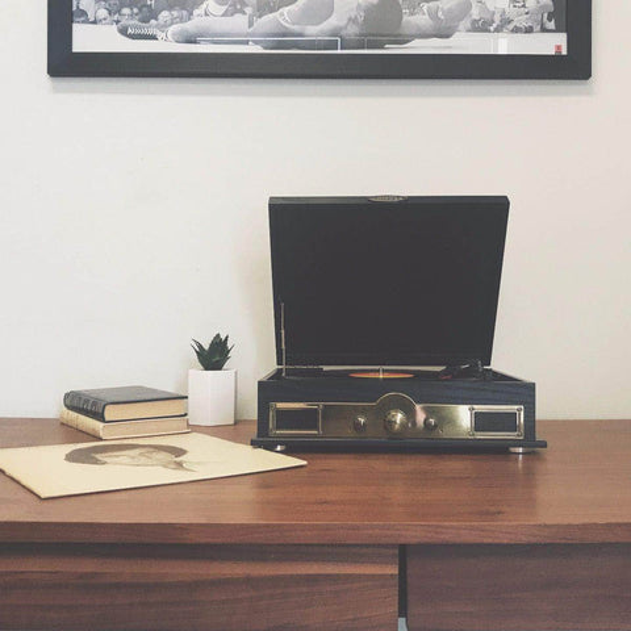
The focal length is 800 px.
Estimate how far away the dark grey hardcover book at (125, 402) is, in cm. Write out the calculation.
Opposite edges: (63, 407), (187, 398)
Actual size ≈ 20.2 cm
Apparent size = √((187 − 63)² + (407 − 398)²) = 124 px
Distance from the camera = focal length × actual size ÷ apparent size = 800 × 20.2 ÷ 124 = 130.3 cm
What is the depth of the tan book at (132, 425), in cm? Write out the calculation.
Opposite edges: (60, 422), (189, 430)
Actual size ≈ 20.9 cm
Apparent size = √((189 − 60)² + (430 − 422)²) = 129 px
Distance from the camera = focal length × actual size ÷ apparent size = 800 × 20.9 ÷ 129 = 129.6 cm
